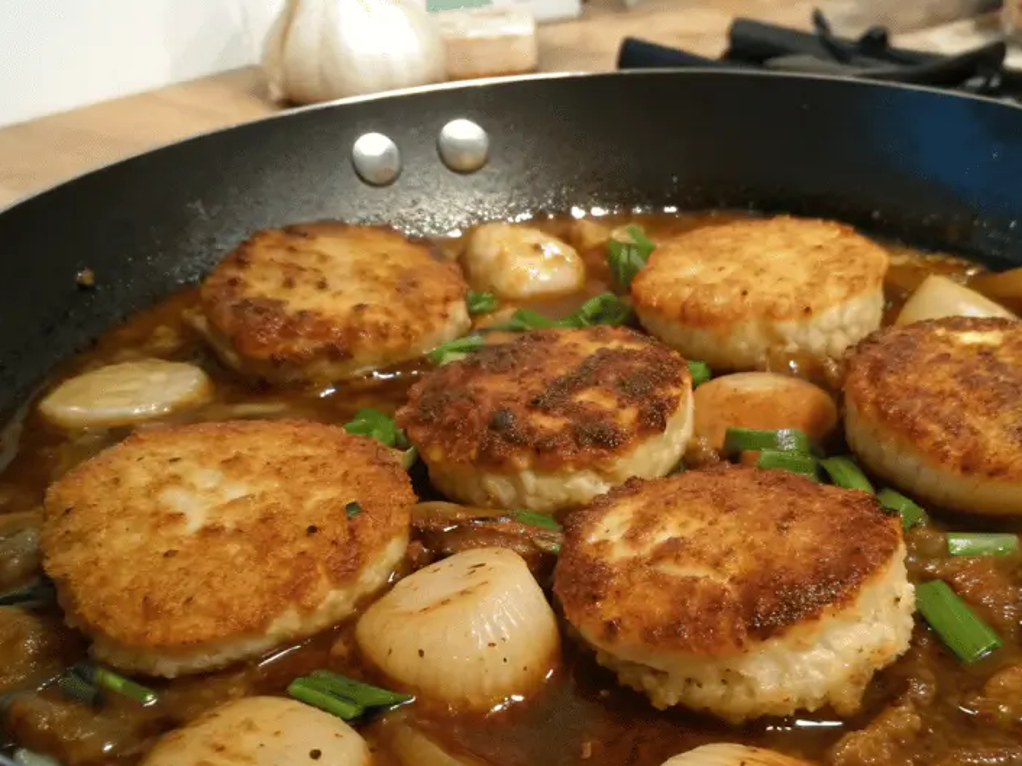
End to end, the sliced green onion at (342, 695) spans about 2 centimetres.
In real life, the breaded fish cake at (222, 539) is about 7 centimetres long.
